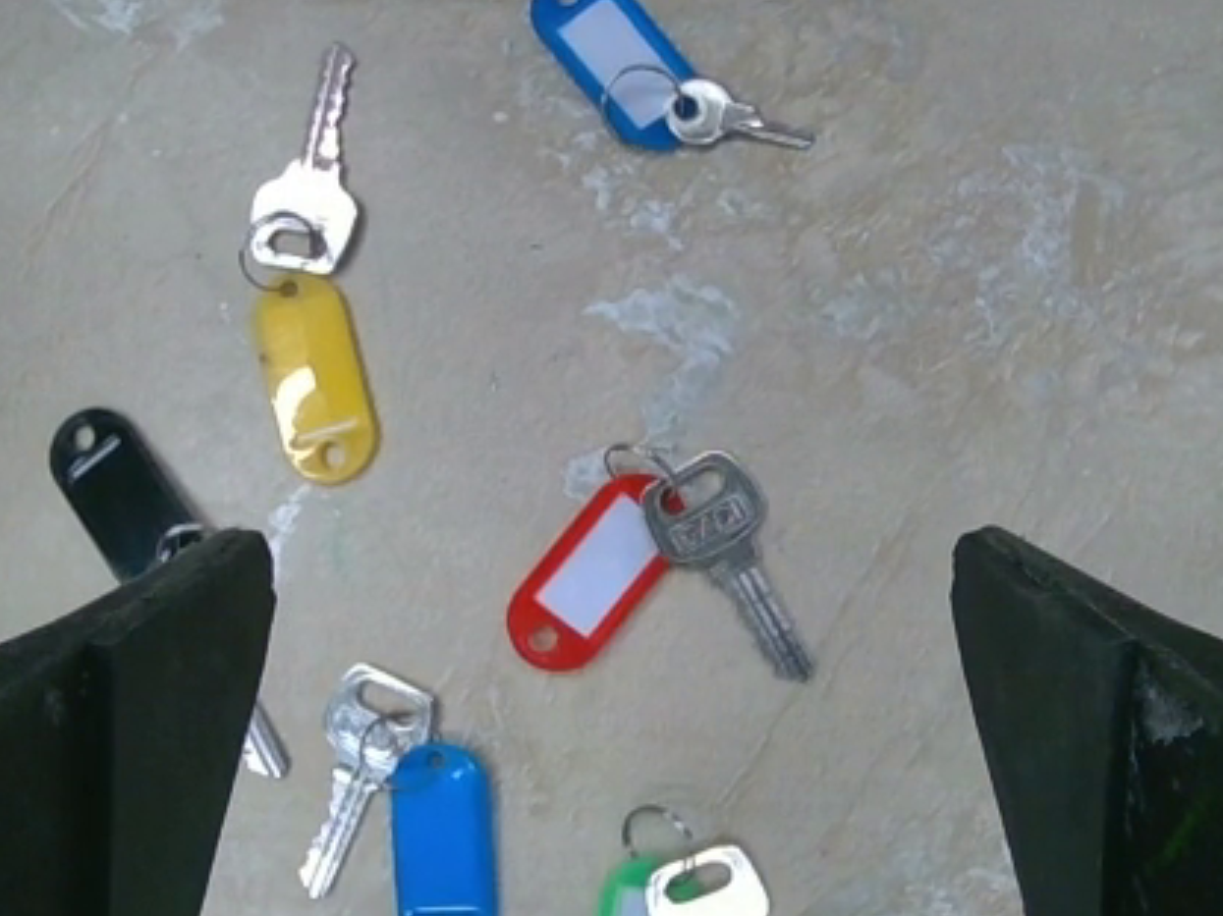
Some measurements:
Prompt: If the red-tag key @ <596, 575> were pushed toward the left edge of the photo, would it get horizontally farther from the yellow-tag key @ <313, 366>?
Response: no

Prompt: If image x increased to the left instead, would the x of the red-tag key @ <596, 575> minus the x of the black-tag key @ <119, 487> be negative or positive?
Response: negative

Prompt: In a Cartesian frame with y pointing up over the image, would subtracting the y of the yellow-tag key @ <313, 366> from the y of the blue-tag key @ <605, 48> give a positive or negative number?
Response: positive

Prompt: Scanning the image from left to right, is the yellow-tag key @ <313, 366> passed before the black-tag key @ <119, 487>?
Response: no

